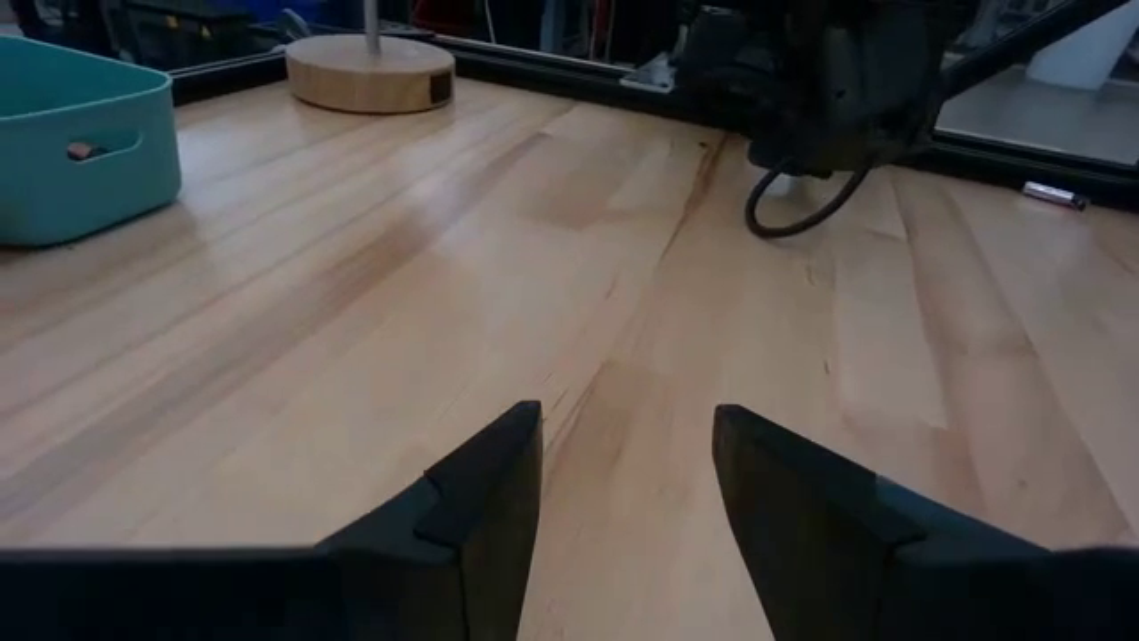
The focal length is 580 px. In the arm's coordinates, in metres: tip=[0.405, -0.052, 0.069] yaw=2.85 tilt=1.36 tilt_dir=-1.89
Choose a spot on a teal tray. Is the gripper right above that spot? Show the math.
Teal tray: pixel (125, 186)
Where the gripper would land: (572, 628)
Gap right in the picture: about -0.221 m
Gap up in the picture: about 0.183 m
Picture right, in the arm's axes = (cos(yaw), sin(yaw)) = (cos(2.85), sin(2.85)) = (-0.958, 0.287)
Picture up, in the arm's axes = (-sin(yaw), cos(yaw)) = (-0.287, -0.958)
Move = gap right * picture right + gap up * picture up = -0.221 * (-0.958, 0.287) + 0.183 * (-0.287, -0.958) = (0.159, -0.239) m
Goal = tip + move = (0.405, -0.052) + (0.159, -0.239) = (0.564, -0.291) m
Length of the move = sqrt(0.159^2 + (-0.239)^2) = 0.287 m
Lined up (within 0.02 m)? 0.287 >= 0.02, so no
